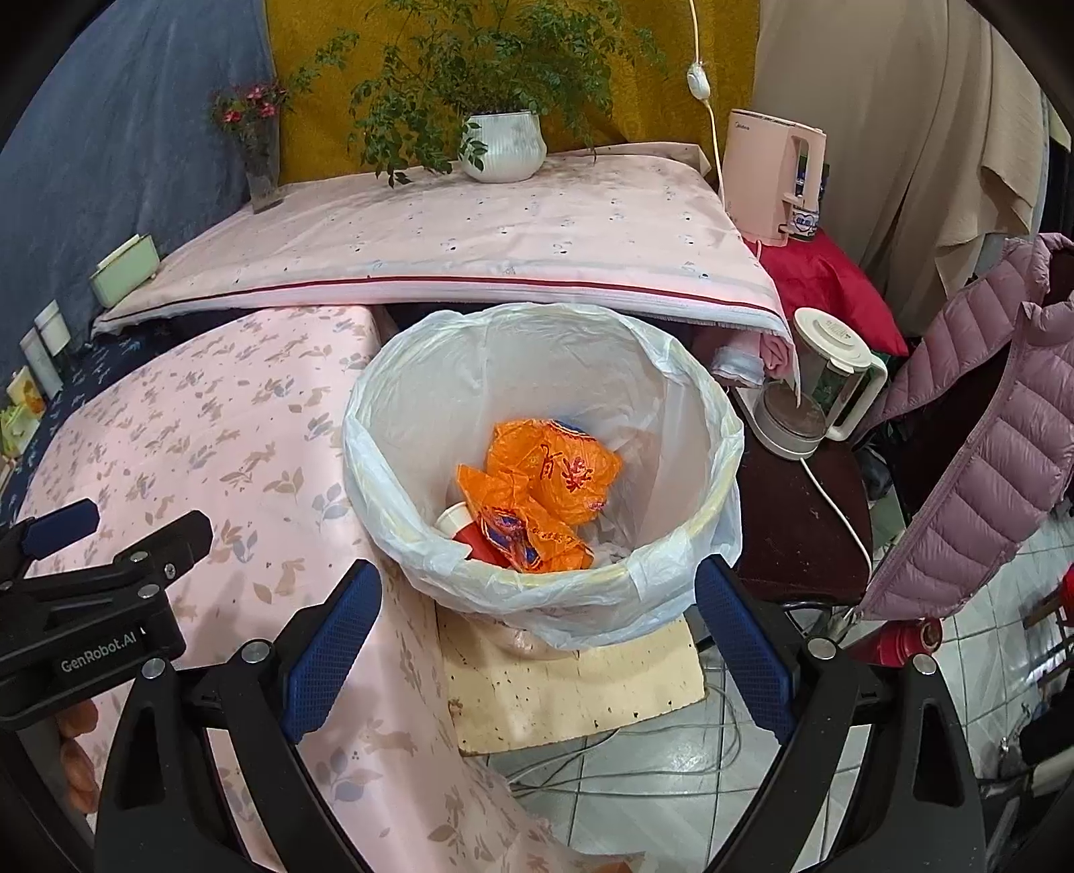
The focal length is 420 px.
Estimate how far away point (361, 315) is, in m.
0.40
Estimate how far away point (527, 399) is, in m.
0.39
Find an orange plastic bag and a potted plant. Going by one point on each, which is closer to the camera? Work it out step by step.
Orange plastic bag: at (568, 468), depth ≈ 39.2 cm
Potted plant: at (468, 104), depth ≈ 57.5 cm
Comparison: 39.2 < 57.5
Closer: orange plastic bag
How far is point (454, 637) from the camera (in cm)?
40.2
